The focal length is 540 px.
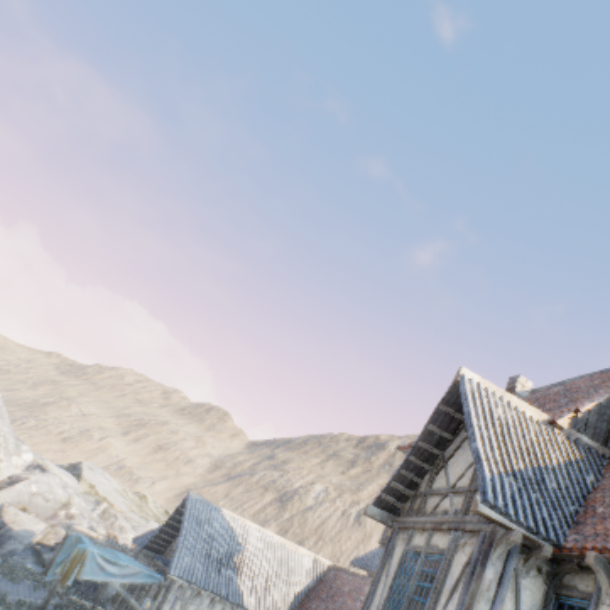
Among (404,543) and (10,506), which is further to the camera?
(10,506)

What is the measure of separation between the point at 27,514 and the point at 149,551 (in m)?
10.8

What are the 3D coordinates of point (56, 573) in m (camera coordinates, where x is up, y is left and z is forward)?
(-9.97, 9.05, 19.19)

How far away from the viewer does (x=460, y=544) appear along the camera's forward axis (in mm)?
8255

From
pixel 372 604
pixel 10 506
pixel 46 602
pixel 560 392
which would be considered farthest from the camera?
pixel 10 506

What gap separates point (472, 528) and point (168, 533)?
18.2m

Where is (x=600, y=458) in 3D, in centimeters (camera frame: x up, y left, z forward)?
(-321, -610, 1038)

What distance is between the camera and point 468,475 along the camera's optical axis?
9.35m

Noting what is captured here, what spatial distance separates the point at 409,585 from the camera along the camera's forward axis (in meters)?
8.98

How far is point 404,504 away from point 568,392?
531 centimetres

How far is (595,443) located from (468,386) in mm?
3235

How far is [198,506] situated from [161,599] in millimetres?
3927

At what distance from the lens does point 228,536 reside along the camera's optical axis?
2182 cm

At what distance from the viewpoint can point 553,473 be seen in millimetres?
8999

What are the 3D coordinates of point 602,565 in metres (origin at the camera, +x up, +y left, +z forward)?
(-3.43, -3.91, 6.42)

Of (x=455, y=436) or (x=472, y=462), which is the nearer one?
(x=472, y=462)

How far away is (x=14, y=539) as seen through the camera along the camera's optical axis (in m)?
28.2

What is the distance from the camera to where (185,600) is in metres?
19.2

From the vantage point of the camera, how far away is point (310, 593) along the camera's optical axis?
864 inches

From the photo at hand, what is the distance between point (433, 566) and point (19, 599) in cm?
1858

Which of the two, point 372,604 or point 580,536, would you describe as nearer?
point 580,536

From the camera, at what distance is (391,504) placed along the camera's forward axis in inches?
449

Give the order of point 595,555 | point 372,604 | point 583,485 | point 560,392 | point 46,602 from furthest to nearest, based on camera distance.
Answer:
point 46,602 → point 560,392 → point 372,604 → point 583,485 → point 595,555
